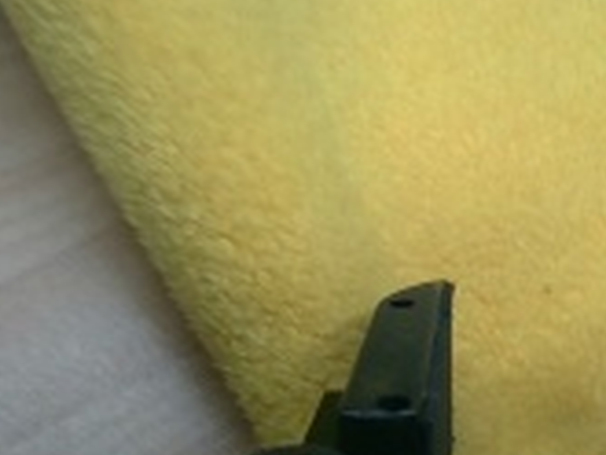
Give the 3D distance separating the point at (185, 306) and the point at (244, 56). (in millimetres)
roughly 35 millimetres

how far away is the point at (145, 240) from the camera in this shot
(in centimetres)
roughly 12.0 centimetres

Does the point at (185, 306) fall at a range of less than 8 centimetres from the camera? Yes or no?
no

